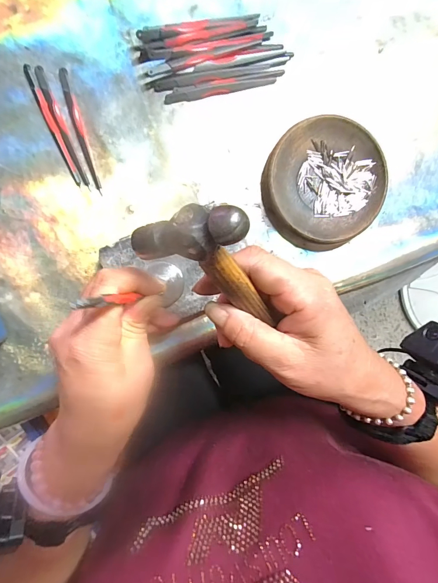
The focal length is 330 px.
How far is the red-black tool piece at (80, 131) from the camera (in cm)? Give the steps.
Edge pixels: (60, 68), (100, 193)
Real size ≈ 11.5 cm
Size in the image = sqrt((100 - 60)^2 + (193 - 68)^2) = 131 px
Distance from the camera = focal length * real size / size in the image = 330 * 11.5 / 131 = 29.0 cm
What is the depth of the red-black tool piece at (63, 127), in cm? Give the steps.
Edge pixels: (36, 67), (86, 185)
Real size ≈ 11.2 cm
Size in the image = sqrt((86 - 36)^2 + (185 - 67)^2) = 128 px
Distance from the camera = focal length * real size / size in the image = 330 * 11.2 / 128 = 28.9 cm
